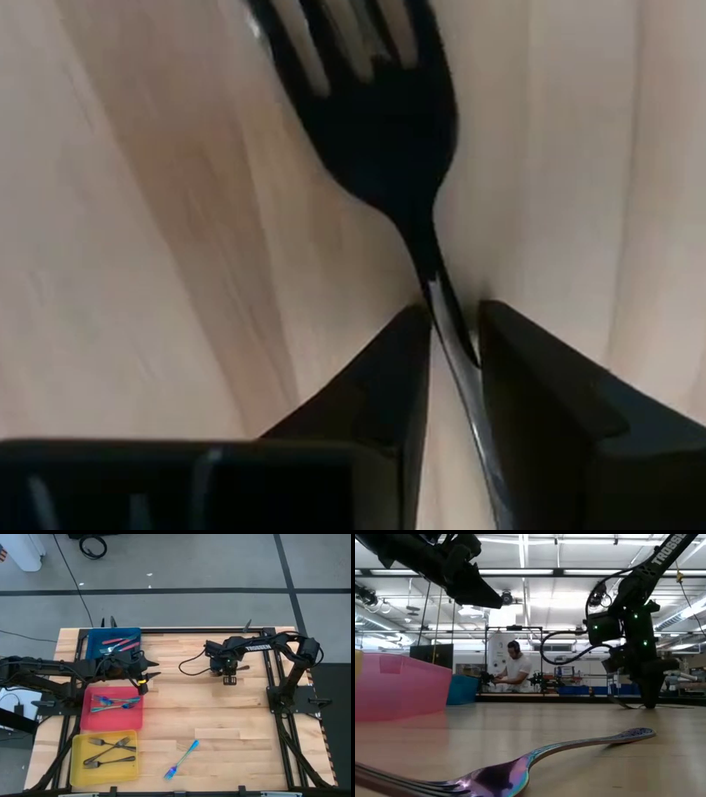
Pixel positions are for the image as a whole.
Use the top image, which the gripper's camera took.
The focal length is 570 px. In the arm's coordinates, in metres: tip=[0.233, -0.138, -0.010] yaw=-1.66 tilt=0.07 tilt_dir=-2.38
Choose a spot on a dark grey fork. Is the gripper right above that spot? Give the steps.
Dark grey fork: at (372, 100)
Spot straight below the gripper: (457, 320)
Error right in the picture ≈ -0.016 m
Error up in the picture ≈ 0.044 m
Picture right, in the arm's axes = (cos(yaw), sin(yaw)) = (cos(-1.66), sin(-1.66)) = (-0.089, -0.996)
Picture up, in the arm's axes = (-sin(yaw), cos(yaw)) = (0.996, -0.089)
Move = error right · picture right + error up · picture up = -0.016 · (-0.089, -0.996) + 0.044 · (0.996, -0.089) = (0.045, 0.012) m
Goal = tip + move = (0.233, -0.138) + (0.045, 0.012) = (0.278, -0.126) m
Length of the move = √(0.045² + 0.012²) = 0.047 m
Lined up (within 0.02 m)? 0.047 ≥ 0.02, so no
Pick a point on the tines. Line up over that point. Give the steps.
Tines: at (307, 8)
Spot straight below the gripper: (457, 320)
Error right in the picture ≈ -0.025 m
Error up in the picture ≈ 0.057 m
Picture right, in the arm's axes = (cos(yaw), sin(yaw)) = (cos(-1.66), sin(-1.66)) = (-0.089, -0.996)
Picture up, in the arm's axes = (-sin(yaw), cos(yaw)) = (0.996, -0.089)
Move = error right · picture right + error up · picture up = -0.025 · (-0.089, -0.996) + 0.057 · (0.996, -0.089) = (0.059, 0.020) m
Goal = tip + move = (0.233, -0.138) + (0.059, 0.020) = (0.292, -0.118) m
Length of the move = √(0.059² + 0.020²) = 0.062 m
Lined up before moving (within 0.02 m)? 0.062 ≥ 0.02, so no
